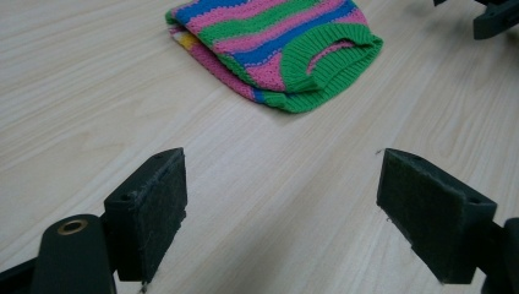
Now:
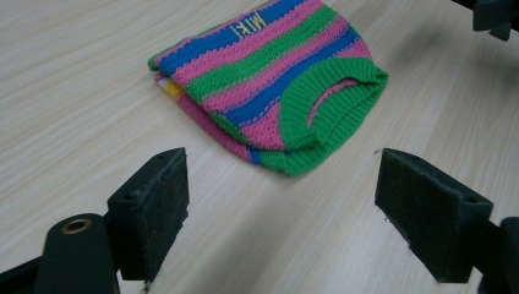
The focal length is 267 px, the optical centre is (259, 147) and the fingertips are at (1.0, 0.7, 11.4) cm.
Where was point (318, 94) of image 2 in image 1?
[317, 51]
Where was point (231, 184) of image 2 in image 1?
[236, 117]
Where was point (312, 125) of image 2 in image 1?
[311, 74]
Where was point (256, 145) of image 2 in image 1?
[259, 83]
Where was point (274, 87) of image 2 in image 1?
[277, 41]
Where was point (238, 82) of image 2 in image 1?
[244, 34]
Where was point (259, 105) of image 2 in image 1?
[263, 52]
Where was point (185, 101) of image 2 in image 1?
[197, 49]
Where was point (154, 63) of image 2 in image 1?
[171, 14]
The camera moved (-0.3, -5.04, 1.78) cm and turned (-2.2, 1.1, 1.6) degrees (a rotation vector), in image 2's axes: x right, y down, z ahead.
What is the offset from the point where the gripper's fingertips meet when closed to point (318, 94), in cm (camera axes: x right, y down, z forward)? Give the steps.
In image 1: (317, 51)
Lens distortion: small
Corrected for the turn = (317, 51) rotated by (2.2, -1.1, -1.6) degrees = (310, 38)
Shift in y = 38 − 94 = -56 px
Pixels from centre = 38 − 147 = -109 px
Depth = (focal length × move down − pixels from centre × move ahead) ÷ shift = (267 × (-5.04) − (-109) × 1.78) ÷ (-56) = (-1345.68 − (-194.02)) ÷ (-56) = -1151.66 ÷ (-56) = 20.6 cm
Right of the camera = (x − centre x) × depth ÷ focal length = (318 − 259) × 20.6 ÷ 267 = 4.6 cm
Down from the camera = (y − centre y) × depth ÷ focal length = (94 − 147) × 20.6 ÷ 267 = -4.1 cm
From the fingertips = (right, down, depth) − fingertips = (4.6, -4.1, 20.6) − (1.0, 0.7, 11.4) = (3.6, -4.8, 9.2) cm
If I closed now, would that point be between the fingertips? no
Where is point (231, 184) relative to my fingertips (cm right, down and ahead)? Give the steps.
In image 1: (236, 117)
Lens distortion: small
Corrected for the turn = (236, 117) rotated by (2.2, -1.1, -1.6) degrees = (230, 107)
Shift in y = 107 − 184 = -77 px
Pixels from centre = 107 − 147 = -40 px
Depth = (focal length × move down − pixels from centre × move ahead) ÷ shift = (267 × (-5.04) − (-40) × 1.78) ÷ (-77) = (-1345.68 − (-71.2)) ÷ (-77) = -1274.48 ÷ (-77) = 16.6 cm
Right of the camera = (x − centre x) × depth ÷ focal length = (231 − 259) × 16.6 ÷ 267 = -1.7 cm
Down from the camera = (y − centre y) × depth ÷ focal length = (184 − 147) × 16.6 ÷ 267 = 2.3 cm
From the fingertips = (right, down, depth) − fingertips = (-1.7, 2.3, 16.6) − (1.0, 0.7, 11.4) = (-2.7, 1.6, 5.2) cm
If I closed now, would that point be between the fingertips? no
